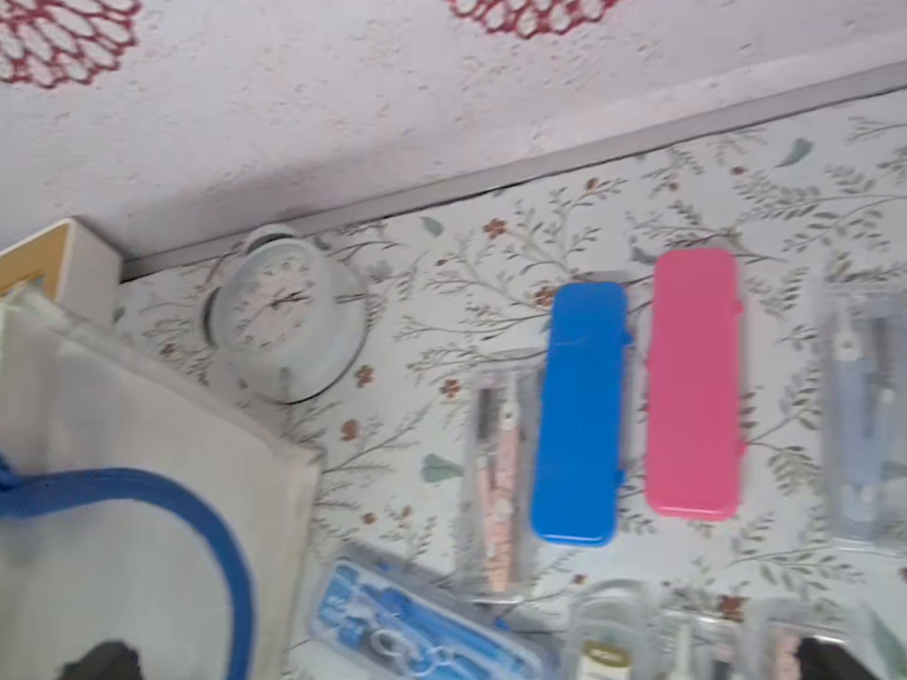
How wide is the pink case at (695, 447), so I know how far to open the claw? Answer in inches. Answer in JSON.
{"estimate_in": 2.0}
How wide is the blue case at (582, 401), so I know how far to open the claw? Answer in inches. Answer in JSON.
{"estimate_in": 2.0}
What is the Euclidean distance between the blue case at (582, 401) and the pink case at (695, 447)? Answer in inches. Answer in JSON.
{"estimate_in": 2.9}
